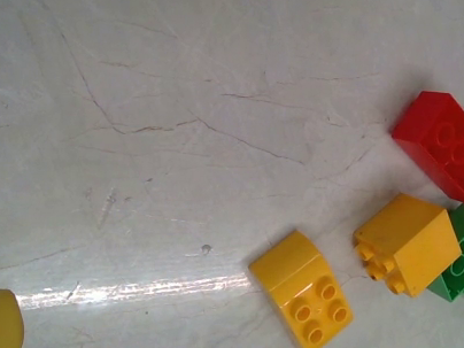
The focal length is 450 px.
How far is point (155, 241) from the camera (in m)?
0.199
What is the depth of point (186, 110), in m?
0.195
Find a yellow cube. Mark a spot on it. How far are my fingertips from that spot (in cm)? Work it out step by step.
Where the fingertips would meet: pixel (246, 315), depth ≈ 9.3 cm
Yellow cube: pixel (408, 244), depth ≈ 22.2 cm
Forward = object depth - fingertip depth = 22.2 - 9.3 = 12.9 cm
Right of the fingertips ≈ 8.1 cm
Down from the fingertips ≈ 1.4 cm
Straight-line distance = √(forward² + right² + down²) = √(12.9² + 8.1² + 1.4²) = 15.3 cm
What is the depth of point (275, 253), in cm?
22.2
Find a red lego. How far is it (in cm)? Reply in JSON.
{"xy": [437, 132], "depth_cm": 23.0}
